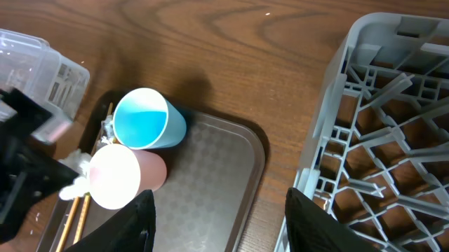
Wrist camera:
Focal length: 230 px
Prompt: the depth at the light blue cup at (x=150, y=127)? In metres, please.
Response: 0.330 metres.

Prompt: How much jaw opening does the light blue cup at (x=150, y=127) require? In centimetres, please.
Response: The light blue cup at (x=150, y=127): about 9.1 centimetres.

